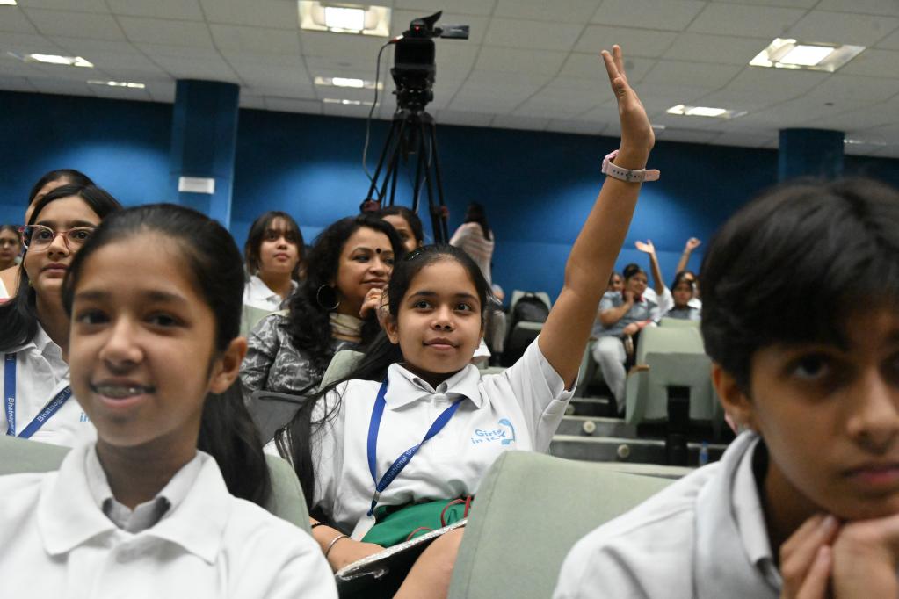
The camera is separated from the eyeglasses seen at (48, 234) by 2.32 metres.
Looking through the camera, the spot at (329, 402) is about 2.32 metres away.
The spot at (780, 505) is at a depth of 1.65 metres.
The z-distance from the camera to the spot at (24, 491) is 1.77 metres.
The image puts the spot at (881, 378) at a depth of 1.56 metres.
